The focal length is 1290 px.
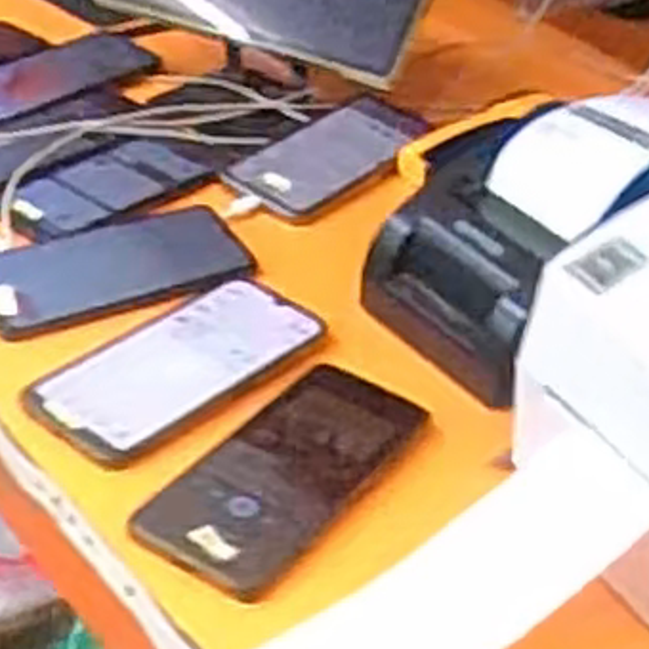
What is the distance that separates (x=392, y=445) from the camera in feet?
2.282

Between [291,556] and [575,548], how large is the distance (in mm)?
141

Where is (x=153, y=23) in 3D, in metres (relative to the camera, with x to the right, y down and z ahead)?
(-0.139, -0.246, 1.081)

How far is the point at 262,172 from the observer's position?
90.8 centimetres

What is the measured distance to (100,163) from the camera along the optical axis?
906 millimetres

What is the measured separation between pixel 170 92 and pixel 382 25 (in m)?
0.170

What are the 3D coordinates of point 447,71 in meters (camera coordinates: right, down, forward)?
(0.111, -0.225, 1.157)

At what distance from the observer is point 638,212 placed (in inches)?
24.21

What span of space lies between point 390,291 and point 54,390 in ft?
0.662

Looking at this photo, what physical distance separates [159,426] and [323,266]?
226mm

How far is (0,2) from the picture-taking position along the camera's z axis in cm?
120.3

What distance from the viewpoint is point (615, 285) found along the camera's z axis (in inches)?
23.09

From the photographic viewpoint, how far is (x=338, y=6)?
99.5 cm

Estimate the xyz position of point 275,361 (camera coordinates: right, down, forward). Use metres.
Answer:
(-0.027, 0.022, 0.739)

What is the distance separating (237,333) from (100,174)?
0.670 ft

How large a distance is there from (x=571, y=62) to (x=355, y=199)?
1.126 feet

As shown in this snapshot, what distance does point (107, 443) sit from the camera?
2.227ft

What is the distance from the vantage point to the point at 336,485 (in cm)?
65.8
